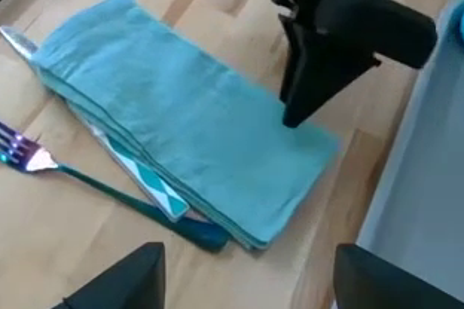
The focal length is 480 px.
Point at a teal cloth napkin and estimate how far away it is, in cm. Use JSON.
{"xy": [174, 106], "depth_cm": 37.7}
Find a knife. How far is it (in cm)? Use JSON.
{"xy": [152, 183], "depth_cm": 34.3}
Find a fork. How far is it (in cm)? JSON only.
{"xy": [9, 146], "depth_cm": 34.8}
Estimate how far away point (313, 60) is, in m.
0.326
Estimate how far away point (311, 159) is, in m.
0.369
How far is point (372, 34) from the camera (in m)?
0.261
